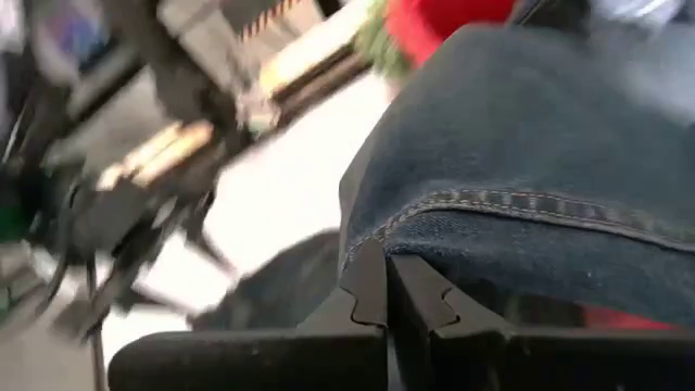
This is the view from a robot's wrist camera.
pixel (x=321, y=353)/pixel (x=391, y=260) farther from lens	Pixel (x=391, y=260).
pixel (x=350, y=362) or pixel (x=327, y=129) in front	Pixel (x=350, y=362).
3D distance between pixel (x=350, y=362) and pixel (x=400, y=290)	4.6 centimeters.
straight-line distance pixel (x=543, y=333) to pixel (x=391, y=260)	5.5 centimeters.
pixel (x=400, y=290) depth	8.0 centimeters.
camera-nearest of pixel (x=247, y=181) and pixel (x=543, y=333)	Pixel (x=543, y=333).
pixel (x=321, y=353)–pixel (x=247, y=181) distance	60.7 centimeters.
